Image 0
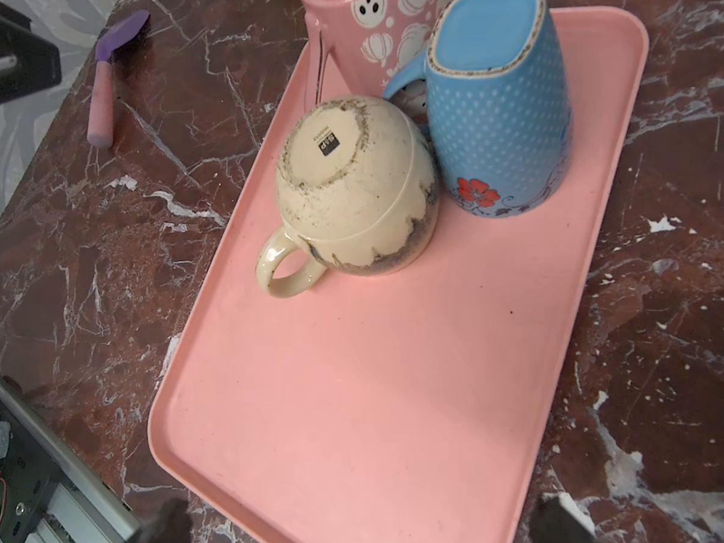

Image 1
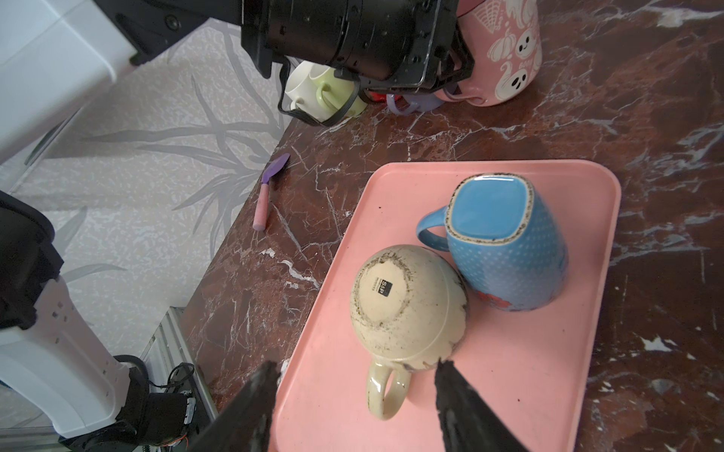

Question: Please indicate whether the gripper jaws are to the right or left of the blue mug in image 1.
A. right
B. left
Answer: B

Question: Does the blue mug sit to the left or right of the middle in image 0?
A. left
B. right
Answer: B

